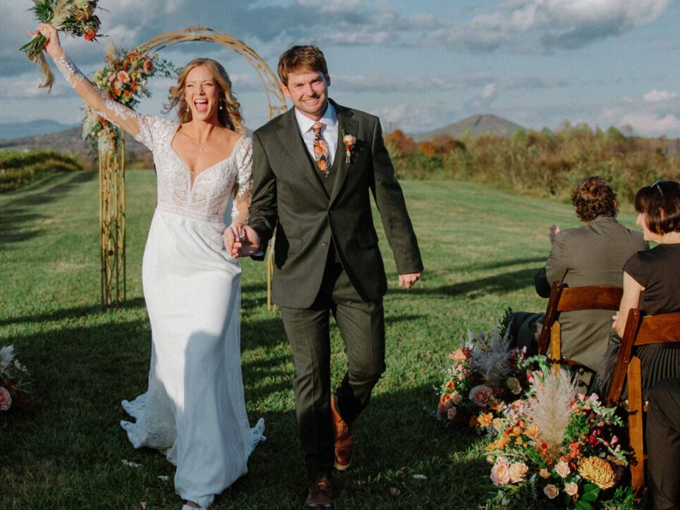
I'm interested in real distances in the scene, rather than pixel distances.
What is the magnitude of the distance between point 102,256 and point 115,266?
2.08 feet

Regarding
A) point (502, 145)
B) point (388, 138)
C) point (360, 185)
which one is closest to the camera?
point (360, 185)

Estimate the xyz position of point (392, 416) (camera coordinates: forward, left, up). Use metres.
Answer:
(6.13, -0.36, -1.14)

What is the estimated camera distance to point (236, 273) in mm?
4724

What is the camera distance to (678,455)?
4.19 m

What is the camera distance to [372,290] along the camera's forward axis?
457cm

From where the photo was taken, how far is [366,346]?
4690 mm

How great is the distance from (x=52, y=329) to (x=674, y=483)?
6392 millimetres

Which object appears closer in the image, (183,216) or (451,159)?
(183,216)

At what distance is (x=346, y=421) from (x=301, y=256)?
110 centimetres

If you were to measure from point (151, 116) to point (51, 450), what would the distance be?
220 centimetres

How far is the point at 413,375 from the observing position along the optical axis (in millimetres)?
7237

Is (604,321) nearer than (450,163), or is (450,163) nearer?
(604,321)

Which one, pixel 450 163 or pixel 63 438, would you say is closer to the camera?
pixel 63 438

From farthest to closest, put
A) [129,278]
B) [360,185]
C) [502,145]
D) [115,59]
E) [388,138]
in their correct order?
[388,138], [502,145], [129,278], [115,59], [360,185]

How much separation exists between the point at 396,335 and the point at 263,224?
14.9ft

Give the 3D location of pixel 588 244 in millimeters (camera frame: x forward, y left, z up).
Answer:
(5673, -1610, 82)

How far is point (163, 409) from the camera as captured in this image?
510 cm

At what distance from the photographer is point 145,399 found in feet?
18.2

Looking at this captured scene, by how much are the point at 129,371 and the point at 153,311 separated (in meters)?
2.52

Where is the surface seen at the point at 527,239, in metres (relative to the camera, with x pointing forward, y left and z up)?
(20.93, -4.50, 0.43)

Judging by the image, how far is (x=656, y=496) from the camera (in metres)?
4.25

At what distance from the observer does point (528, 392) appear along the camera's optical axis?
5257 millimetres
